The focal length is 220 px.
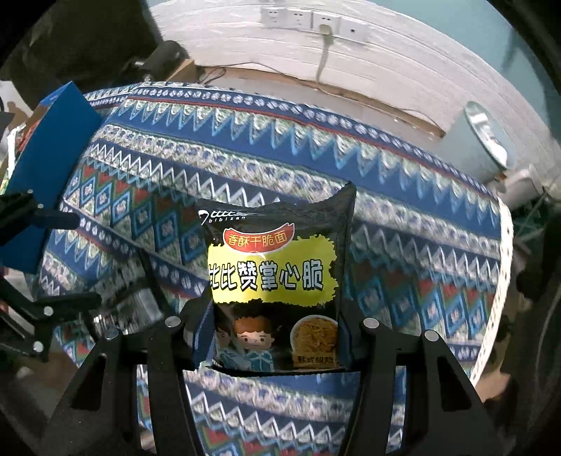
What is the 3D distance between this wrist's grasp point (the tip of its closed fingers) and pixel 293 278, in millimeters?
46

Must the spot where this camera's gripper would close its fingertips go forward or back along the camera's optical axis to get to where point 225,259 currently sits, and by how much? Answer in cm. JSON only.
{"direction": "back", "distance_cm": 3.4}

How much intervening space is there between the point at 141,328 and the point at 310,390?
166mm

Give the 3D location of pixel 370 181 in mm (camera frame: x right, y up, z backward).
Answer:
(100, 45, -199)

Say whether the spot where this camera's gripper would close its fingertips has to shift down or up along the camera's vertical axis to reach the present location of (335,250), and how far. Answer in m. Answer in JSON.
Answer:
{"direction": "up", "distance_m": 0.027}

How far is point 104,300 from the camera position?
0.520 ft

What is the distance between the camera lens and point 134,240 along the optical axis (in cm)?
20.4

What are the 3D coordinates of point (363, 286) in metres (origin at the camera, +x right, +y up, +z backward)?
(0.086, -0.055, -0.185)

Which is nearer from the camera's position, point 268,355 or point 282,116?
point 268,355

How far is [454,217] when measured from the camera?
177 mm

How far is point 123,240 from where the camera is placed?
0.203 meters

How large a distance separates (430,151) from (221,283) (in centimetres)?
86.6

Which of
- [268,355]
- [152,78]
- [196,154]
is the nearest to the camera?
[268,355]

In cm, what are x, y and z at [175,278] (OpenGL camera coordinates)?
(-9.5, -5.1, -19.5)

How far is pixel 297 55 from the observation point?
0.594 meters

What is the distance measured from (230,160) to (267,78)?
0.739 m

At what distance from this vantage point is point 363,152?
199mm

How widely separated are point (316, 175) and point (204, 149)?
126 millimetres

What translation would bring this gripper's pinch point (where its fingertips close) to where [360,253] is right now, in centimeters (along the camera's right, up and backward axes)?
(8.3, 1.2, -6.2)

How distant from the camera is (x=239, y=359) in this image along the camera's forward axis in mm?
87

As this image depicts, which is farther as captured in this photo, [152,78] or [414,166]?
[152,78]

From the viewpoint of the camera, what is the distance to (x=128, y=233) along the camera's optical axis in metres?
0.206

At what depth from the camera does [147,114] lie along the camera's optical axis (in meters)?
0.235

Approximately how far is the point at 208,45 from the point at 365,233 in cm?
94.0

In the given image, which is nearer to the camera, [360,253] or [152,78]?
[360,253]

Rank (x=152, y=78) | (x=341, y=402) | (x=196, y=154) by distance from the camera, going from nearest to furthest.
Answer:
1. (x=341, y=402)
2. (x=196, y=154)
3. (x=152, y=78)

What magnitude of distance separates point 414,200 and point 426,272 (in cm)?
7.5
